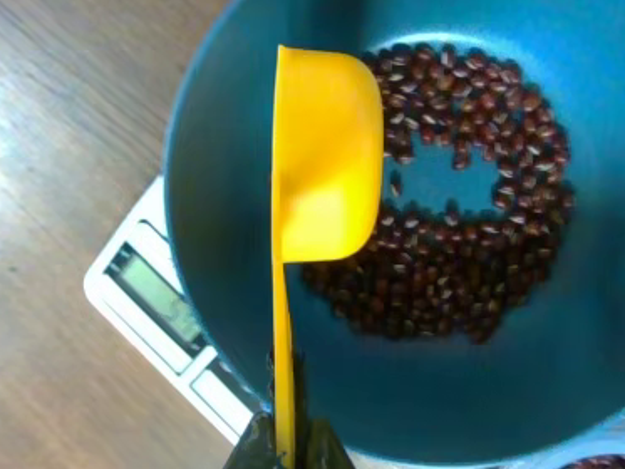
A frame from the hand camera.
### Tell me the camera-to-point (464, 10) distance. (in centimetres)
About 20.0 cm from the camera.

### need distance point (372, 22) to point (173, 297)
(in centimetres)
Roughly 16.1 cm in a straight line.

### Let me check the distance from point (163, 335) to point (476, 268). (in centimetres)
Just about 16.1 cm.

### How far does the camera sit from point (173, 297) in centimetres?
The camera is 27.4 cm from point (173, 297).

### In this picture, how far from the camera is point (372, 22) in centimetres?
About 20.3 cm.

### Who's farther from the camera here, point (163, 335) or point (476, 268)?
point (163, 335)

